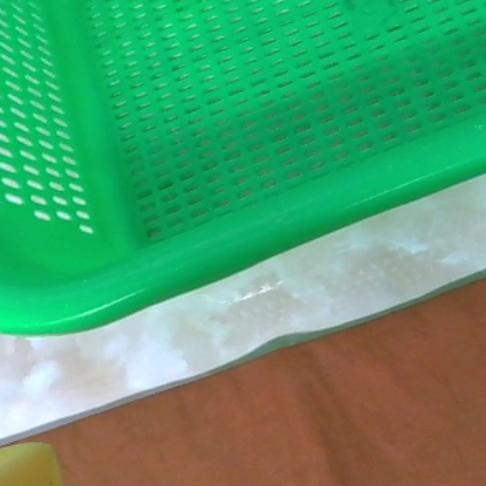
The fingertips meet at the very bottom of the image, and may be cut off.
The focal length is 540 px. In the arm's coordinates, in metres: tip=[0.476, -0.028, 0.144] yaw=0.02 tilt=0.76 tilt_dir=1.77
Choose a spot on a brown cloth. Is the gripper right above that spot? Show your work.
Brown cloth: pixel (429, 452)
Going straight down, the gripper lands at: (374, 446)
Error right in the picture ≈ 0.022 m
Error up in the picture ≈ -0.002 m
Picture right, in the arm's axes = (cos(yaw), sin(yaw)) = (cos(0.02), sin(0.02)) = (1.000, 0.020)
Picture up, in the arm's axes = (-sin(yaw), cos(yaw)) = (-0.020, 1.000)
Move = error right × picture right + error up × picture up = 0.022 × (1.000, 0.020) + (-0.002) × (-0.020, 1.000) = (0.022, -0.002) m
New position = tip + move = (0.476, -0.028) + (0.022, -0.002) = (0.498, -0.030) m
Distance to move = √(0.022² + (-0.002)²) = 0.022 m
Lined up (within 0.02 m)? 0.022 ≥ 0.02, so no
